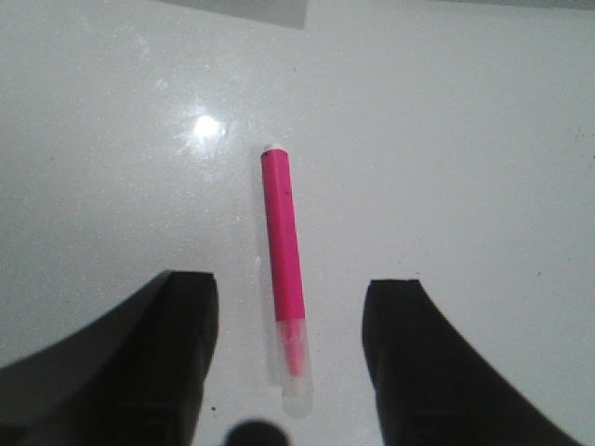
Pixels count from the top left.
Of point [42, 372] and point [195, 212], the lower depth value goes to point [42, 372].
Of point [167, 177] and point [419, 418], the more remote from the camera is point [167, 177].
Looking through the camera, point [545, 340] is about 0.254 m away.
The camera is separated from point [520, 51] by 0.314 m.
